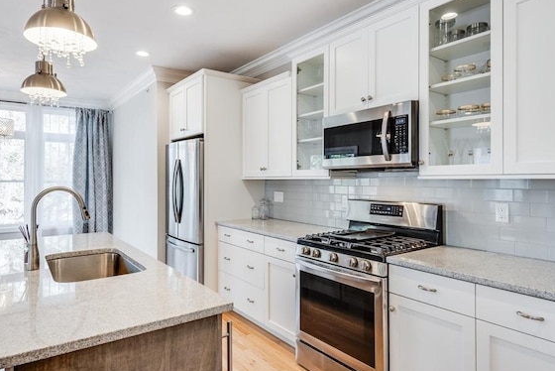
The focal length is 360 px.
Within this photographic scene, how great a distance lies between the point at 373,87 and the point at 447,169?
749 mm

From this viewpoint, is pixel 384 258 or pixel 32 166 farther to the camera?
pixel 32 166

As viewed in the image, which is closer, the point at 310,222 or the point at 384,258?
the point at 384,258

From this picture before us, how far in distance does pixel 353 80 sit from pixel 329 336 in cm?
177

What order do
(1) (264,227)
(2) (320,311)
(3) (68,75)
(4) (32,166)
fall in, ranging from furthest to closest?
(4) (32,166) → (3) (68,75) → (1) (264,227) → (2) (320,311)

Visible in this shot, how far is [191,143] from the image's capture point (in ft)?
11.9

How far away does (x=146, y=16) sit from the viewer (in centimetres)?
282

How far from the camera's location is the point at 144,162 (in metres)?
4.55

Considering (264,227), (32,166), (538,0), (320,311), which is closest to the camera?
(538,0)

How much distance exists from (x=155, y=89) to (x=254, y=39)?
61.7 inches

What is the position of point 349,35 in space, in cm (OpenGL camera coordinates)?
(52, 110, -263)

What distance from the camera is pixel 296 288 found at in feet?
8.50

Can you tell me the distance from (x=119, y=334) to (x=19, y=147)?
5.61m

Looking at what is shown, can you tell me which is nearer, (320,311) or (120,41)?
(320,311)

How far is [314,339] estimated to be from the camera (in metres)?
2.45

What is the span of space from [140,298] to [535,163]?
1.86 meters

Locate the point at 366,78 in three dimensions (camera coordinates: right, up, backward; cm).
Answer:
(61, 74, -251)

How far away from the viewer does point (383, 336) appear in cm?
204

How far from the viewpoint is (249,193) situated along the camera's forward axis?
3955 millimetres

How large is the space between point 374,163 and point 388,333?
105 cm

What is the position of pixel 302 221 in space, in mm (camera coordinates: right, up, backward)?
(246, -356, -3542)

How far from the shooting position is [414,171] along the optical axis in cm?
257

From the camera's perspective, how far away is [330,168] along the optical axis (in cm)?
277
